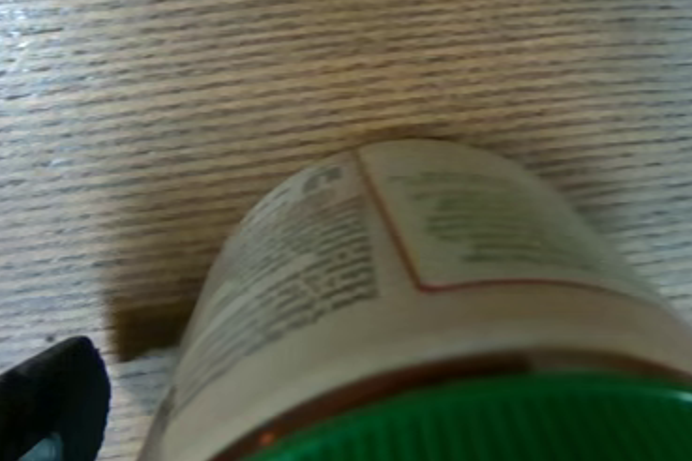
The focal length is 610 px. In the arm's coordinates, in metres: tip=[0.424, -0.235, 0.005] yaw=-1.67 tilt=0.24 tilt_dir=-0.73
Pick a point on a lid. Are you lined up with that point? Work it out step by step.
Lid: pixel (535, 431)
Spot straight below the gripper: (402, 312)
Gap right in the picture ≈ 0.004 m
Gap up in the picture ≈ 0.023 m (measured in the arm's xy plane; from this camera angle, the point appears below the landing spot)
Picture right, in the arm's axes = (cos(yaw), sin(yaw)) = (cos(-1.67), sin(-1.67)) = (-0.099, -0.995)
Picture up, in the arm's axes = (-sin(yaw), cos(yaw)) = (0.995, -0.099)
Move = gap right × picture right + gap up × picture up = 0.004 × (-0.099, -0.995) + 0.023 × (0.995, -0.099) = (0.022, -0.006) m
Goal = tip + move = (0.424, -0.235) + (0.022, -0.006) = (0.446, -0.241) m
Length of the move = √(0.022² + (-0.006)²) = 0.023 m
Lined up (within 0.02 m)? 0.023 ≥ 0.02, so no
